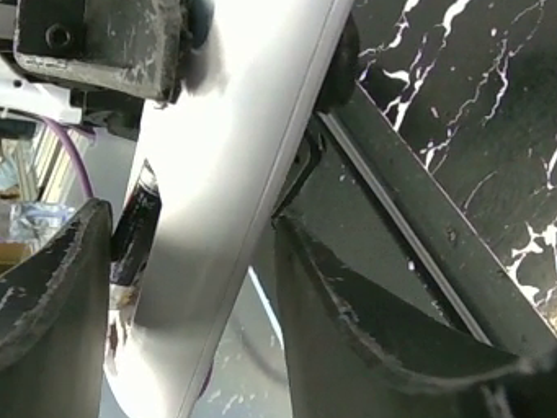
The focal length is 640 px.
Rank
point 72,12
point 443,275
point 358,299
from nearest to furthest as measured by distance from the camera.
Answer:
point 358,299 < point 72,12 < point 443,275

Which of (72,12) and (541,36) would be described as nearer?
(72,12)

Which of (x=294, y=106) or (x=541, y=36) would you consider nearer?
(x=294, y=106)

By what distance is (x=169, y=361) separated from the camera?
5.39 inches

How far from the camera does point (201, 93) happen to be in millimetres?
103

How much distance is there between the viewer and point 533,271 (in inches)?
12.76

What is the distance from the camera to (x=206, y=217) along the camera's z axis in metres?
0.113

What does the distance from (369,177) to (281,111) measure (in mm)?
322

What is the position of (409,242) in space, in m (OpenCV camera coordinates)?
(0.076, 0.019, 0.389)

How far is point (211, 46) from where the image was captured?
9.9cm

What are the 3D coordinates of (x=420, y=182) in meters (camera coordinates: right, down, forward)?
(0.082, -0.016, 0.383)

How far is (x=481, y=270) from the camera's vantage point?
35.0 cm

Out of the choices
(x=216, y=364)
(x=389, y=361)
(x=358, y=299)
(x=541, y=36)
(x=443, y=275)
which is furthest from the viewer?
(x=216, y=364)

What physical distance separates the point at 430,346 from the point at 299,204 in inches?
15.23

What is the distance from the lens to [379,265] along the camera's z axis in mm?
402

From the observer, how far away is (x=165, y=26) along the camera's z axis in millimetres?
91

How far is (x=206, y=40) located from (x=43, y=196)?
3.073 feet

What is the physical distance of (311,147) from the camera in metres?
0.451

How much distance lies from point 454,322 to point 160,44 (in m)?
0.303

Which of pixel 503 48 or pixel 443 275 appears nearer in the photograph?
pixel 503 48

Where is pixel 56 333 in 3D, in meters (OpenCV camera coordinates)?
(-0.028, 0.016, 0.080)

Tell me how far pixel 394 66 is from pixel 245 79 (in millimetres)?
322

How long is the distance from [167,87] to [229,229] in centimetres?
3.1
